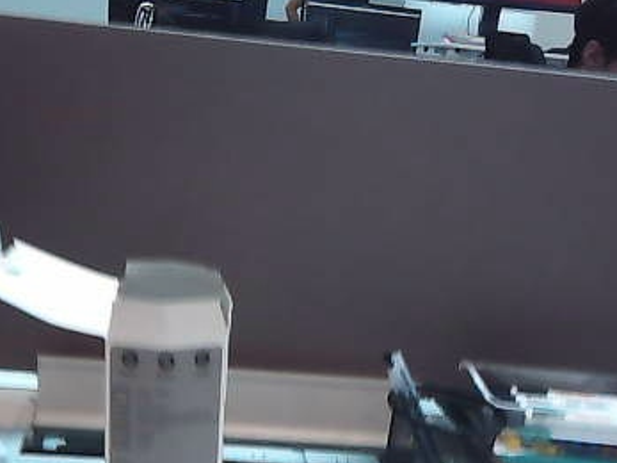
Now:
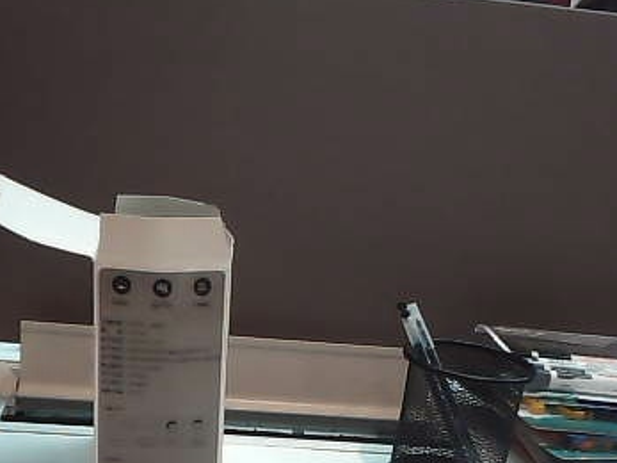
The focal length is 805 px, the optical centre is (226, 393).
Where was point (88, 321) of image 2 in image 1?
[99, 354]
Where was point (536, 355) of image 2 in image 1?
[514, 391]
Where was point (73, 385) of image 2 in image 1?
[86, 413]
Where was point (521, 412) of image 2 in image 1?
[498, 450]
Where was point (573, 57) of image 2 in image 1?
[554, 113]
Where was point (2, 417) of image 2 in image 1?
[22, 450]
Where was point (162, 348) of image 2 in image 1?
[165, 409]
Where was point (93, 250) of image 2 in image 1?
[104, 330]
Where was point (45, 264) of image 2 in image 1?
hidden
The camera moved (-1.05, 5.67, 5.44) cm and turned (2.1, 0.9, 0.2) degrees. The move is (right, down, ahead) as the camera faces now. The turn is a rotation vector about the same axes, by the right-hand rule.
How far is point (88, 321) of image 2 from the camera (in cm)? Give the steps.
In image 1: (99, 354)
Lens distortion: small
Corrected for the turn = (99, 354) rotated by (-2.1, -0.9, -0.2) degrees = (86, 384)
Shift in y = 384 - 321 = 63 px
Pixels from centre = 384 - 393 = -9 px
Depth = (focal length · move down - pixels from centre · move ahead) / shift = (805 · 5.67 - (-9) · 5.44) / 63 = (4564.35 - (-48.96)) / 63 = 4613.31 / 63 = 73.2 cm
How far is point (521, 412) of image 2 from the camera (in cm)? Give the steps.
In image 1: (498, 450)
Lens distortion: small
Corrected for the turn = (498, 450) rotated by (-2.1, -0.9, -0.2) degrees = (485, 478)
Shift in y = 478 - 412 = 66 px
Pixels from centre = 478 - 393 = 85 px
Depth = (focal length · move down - pixels from centre · move ahead) / shift = (805 · 5.67 - 85 · 5.44) / 66 = (4564.35 - 462.4) / 66 = 4101.95 / 66 = 62.2 cm
